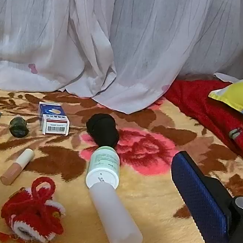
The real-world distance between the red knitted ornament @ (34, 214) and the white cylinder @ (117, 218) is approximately 8.0 cm.
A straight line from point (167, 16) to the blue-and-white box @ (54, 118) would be 44.5 cm long.
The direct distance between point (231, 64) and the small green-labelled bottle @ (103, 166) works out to 65.9 cm.
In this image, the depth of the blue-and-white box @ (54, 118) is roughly 43.1 cm.
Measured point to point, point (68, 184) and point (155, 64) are 42.8 cm apart.
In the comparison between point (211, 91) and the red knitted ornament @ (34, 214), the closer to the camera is the red knitted ornament @ (34, 214).
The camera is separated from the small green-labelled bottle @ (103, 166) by 30.5 cm.
